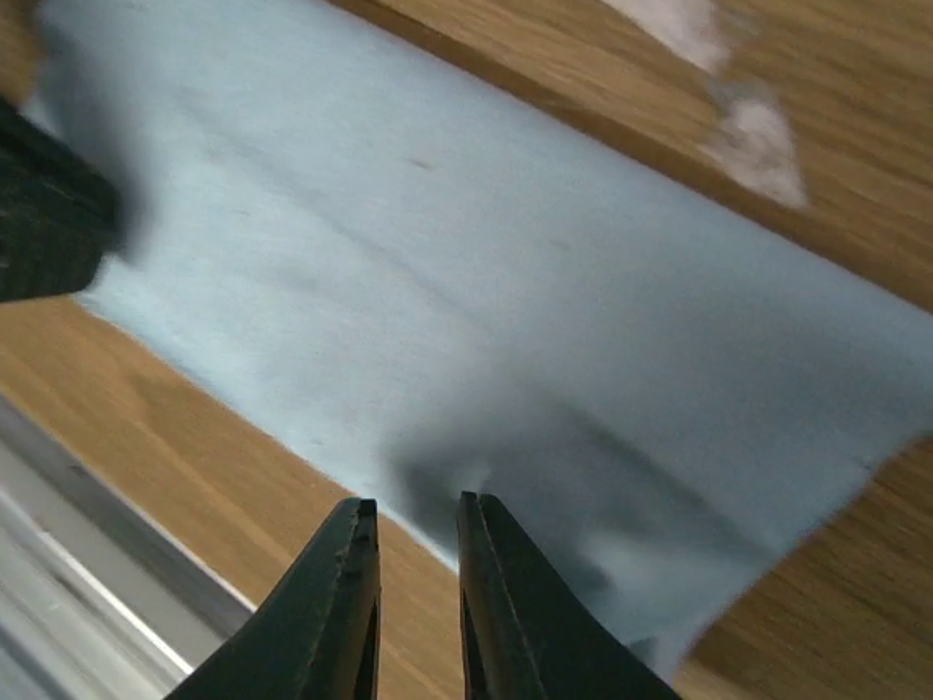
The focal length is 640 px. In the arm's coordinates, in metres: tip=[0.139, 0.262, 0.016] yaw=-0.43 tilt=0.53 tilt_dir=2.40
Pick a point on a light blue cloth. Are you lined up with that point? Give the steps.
Light blue cloth: at (425, 281)
Where the gripper would land: (432, 515)
Gap right in the image ≈ 0.000 m
Gap up in the image ≈ 0.038 m
Image right, in the arm's axes = (cos(yaw), sin(yaw)) = (cos(-0.43), sin(-0.43)) = (0.909, -0.417)
Image up, in the arm's axes = (-sin(yaw), cos(yaw)) = (0.417, 0.909)
Move = gap right · image right + gap up · image up = 0.000 · (0.909, -0.417) + 0.038 · (0.417, 0.909) = (0.016, 0.035) m
New position = tip + move = (0.139, 0.262) + (0.016, 0.035) = (0.155, 0.297) m
Distance to move = √(0.016² + 0.035²) = 0.038 m
Lined up (within 0.02 m)? 0.038 ≥ 0.02, so no
